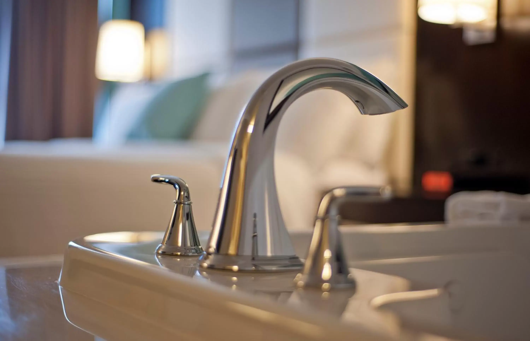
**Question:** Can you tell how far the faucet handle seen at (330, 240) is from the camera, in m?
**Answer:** Around 0.867 m.

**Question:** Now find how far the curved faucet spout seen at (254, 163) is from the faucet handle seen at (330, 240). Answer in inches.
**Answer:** Close to 4.3 in.

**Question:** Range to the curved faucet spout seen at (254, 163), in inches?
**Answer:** The camera is 35.6 in from the curved faucet spout seen at (254, 163).

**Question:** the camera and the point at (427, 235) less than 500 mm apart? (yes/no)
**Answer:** no

